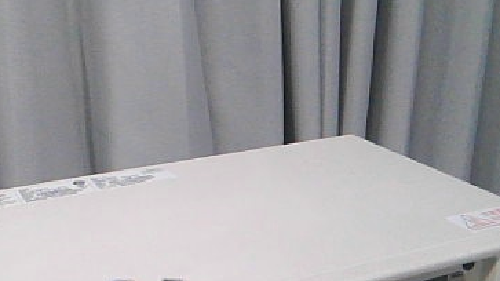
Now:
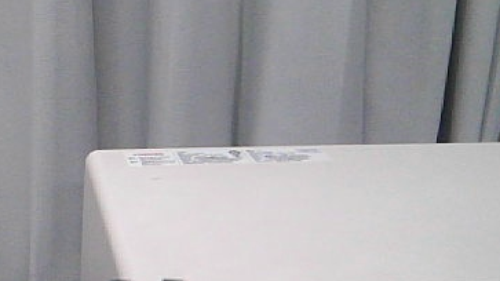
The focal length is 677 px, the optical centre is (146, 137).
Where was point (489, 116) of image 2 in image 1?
[326, 114]
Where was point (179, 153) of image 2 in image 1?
[21, 191]
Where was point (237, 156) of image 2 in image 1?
[81, 186]
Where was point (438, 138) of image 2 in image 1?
[285, 140]
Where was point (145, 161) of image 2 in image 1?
out of view
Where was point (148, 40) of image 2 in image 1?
out of view
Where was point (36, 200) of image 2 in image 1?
out of view
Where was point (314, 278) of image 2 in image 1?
out of view
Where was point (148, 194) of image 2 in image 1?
out of view
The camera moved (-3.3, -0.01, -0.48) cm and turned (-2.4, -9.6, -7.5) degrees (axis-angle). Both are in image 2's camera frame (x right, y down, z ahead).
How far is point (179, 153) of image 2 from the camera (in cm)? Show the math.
Match in image 1: (21, 191)
Lens distortion: small
Corrected for the turn = (21, 191) rotated by (2.4, 9.6, 7.5) degrees = (132, 153)
Disparity in x = 132 - 179 = -47 px
Pixels from centre = 132 - 146 = -14 px
Depth = (focal length * move right - pixels from centre * move ahead) / disparity = (677 * (-3.3) - (-14) * (-0.48)) / (-47) = (-2234.1 - 6.72) / (-47) = -2240.82 / (-47) = 47.7 cm
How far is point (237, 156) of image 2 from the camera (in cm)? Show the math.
Match in image 1: (81, 186)
Lens distortion: small
Corrected for the turn = (81, 186) rotated by (2.4, 9.6, 7.5) degrees = (190, 156)
Disparity in x = 190 - 237 = -47 px
Pixels from centre = 190 - 146 = 44 px
Depth = (focal length * move right - pixels from centre * move ahead) / disparity = (677 * (-3.3) - 44 * (-0.48)) / (-47) = (-2234.1 - (-21.12)) / (-47) = -2212.98 / (-47) = 47.1 cm
